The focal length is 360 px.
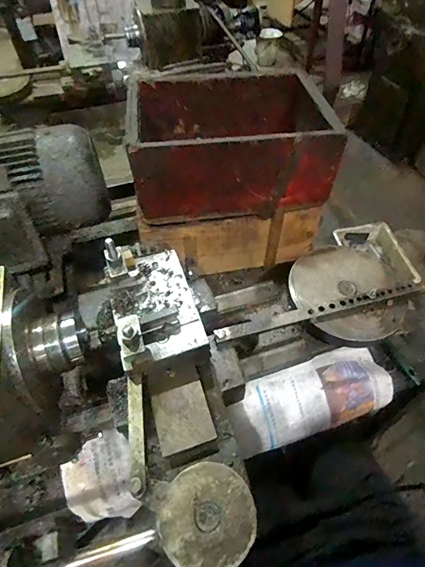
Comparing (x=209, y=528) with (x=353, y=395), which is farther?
(x=353, y=395)

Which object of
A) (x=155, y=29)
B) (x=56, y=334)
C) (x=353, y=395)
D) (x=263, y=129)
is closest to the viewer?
(x=56, y=334)

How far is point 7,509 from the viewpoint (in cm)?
55.6

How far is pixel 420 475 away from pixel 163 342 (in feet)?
3.593

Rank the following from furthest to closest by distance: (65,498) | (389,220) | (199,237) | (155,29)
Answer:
1. (389,220)
2. (155,29)
3. (199,237)
4. (65,498)

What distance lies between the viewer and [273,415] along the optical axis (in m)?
0.594

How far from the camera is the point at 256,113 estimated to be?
2.439 ft

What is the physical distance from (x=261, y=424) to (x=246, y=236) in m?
0.347

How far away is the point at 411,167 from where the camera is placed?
222.9 cm

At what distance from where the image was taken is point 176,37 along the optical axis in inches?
43.50

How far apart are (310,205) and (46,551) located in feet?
2.314

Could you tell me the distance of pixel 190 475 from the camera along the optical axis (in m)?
0.411

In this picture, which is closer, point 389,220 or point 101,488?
point 101,488

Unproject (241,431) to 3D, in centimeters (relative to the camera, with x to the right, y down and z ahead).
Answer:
(4.8, 24.0, 59.5)

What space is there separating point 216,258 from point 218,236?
2.52 inches

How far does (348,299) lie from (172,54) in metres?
0.993

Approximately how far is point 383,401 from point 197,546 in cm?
40.4

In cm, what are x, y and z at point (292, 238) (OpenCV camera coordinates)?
(16.6, -9.4, 74.2)

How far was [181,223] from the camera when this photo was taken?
664mm

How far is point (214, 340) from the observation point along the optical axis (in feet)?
1.753

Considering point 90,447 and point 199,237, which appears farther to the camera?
point 199,237

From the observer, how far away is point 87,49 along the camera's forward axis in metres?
1.069

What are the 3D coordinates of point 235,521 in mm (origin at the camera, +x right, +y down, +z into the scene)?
(24, 246, 383)
